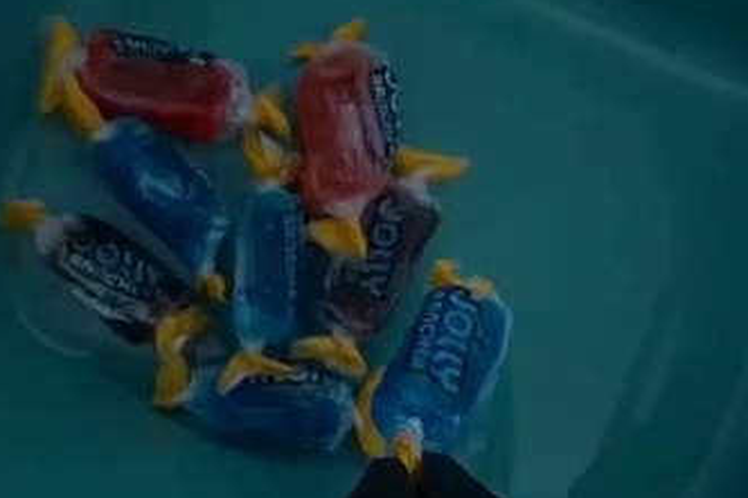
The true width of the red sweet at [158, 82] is 17 mm.
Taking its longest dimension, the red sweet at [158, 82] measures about 32 mm.
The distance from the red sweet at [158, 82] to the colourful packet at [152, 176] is 19 mm.
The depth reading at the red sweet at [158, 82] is 144 mm.
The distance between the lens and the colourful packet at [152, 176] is 142 mm.
